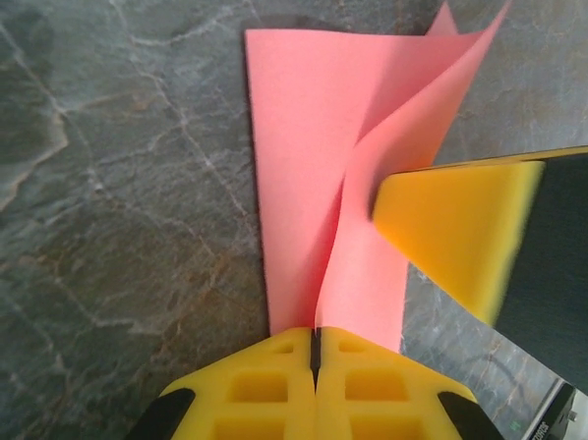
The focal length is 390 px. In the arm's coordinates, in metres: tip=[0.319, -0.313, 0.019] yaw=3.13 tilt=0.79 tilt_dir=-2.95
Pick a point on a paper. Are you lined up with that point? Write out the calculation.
Paper: pixel (352, 110)
Where the gripper would land if lowered vertically: (297, 336)
Error right in the image: about 0.017 m
Error up in the image: about 0.054 m
Image right, in the arm's axes = (cos(yaw), sin(yaw)) = (cos(3.13), sin(3.13)) = (-1.000, 0.012)
Image up, in the arm's axes = (-sin(yaw), cos(yaw)) = (-0.012, -1.000)
Move = error right * image right + error up * image up = 0.017 * (-1.000, 0.012) + 0.054 * (-0.012, -1.000) = (-0.018, -0.054) m
Target = tip + move = (0.319, -0.313) + (-0.018, -0.054) = (0.301, -0.367) m
Length of the move = sqrt((-0.018)^2 + (-0.054)^2) = 0.057 m
Lined up (within 0.02 m)? 0.057 >= 0.02, so no
